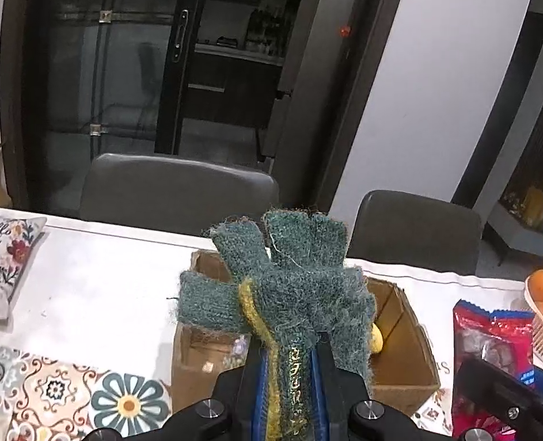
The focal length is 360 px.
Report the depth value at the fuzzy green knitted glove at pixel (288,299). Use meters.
About 0.109 m.
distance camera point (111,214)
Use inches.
That's 24.0 in.
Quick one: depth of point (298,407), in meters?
Depth: 0.097 m.
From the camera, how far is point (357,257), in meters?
Close to 0.712 m.
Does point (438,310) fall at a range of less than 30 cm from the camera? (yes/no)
No
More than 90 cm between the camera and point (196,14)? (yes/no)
Yes
